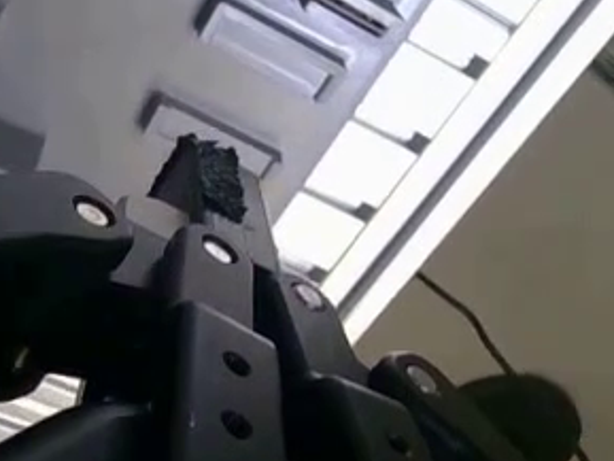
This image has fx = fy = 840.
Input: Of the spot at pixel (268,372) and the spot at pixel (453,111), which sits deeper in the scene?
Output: spot at pixel (453,111)
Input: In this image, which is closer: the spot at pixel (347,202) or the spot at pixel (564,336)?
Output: spot at pixel (347,202)
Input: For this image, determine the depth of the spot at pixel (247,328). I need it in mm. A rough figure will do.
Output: 107
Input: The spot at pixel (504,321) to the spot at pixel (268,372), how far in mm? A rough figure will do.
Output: 1476
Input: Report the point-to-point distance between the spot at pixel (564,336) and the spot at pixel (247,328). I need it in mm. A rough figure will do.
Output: 1537
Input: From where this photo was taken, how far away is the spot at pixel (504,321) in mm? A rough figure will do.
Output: 1525
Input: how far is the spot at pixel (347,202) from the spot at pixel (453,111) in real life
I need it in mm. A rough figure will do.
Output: 60
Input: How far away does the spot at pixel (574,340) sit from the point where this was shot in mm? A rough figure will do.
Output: 1575
